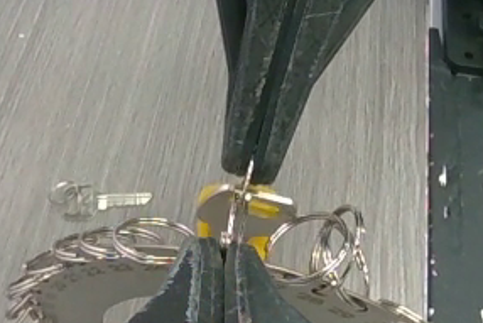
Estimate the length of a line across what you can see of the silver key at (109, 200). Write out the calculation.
Physical span ≈ 6.0 cm
Edges: (51, 200), (151, 200)
Span in the image = 151 - 51 = 100 px
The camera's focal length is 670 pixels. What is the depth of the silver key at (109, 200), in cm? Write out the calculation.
Depth = focal length * physical span / span in the image = 670 * 6.0 / 100 = 40.2 cm
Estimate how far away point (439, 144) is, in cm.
42.7
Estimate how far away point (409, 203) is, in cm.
40.3
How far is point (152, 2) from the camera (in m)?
0.491
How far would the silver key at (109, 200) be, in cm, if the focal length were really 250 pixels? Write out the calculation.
Depth = focal length * physical span / span in the image = 250 * 6.0 / 100 = 15.0 cm
